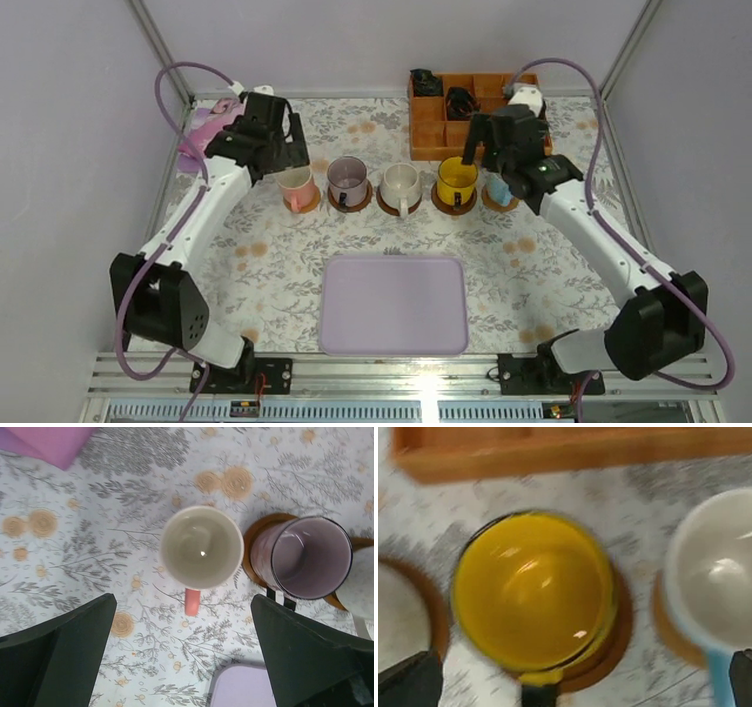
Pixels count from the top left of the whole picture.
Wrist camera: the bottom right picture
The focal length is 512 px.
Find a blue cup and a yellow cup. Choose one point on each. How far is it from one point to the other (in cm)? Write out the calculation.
Blue cup: at (747, 568), depth ≈ 33.7 cm
Yellow cup: at (533, 590), depth ≈ 35.7 cm
Offset across the image ≈ 14.4 cm
Depth offset = 35.7 − 33.7 = 2.0 cm
Distance = √(offset across the image² + depth offset²) = √(14.4² + 2.0²) = 14.5 cm
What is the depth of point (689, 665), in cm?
35.0
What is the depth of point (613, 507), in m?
0.37
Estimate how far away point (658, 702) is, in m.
0.35
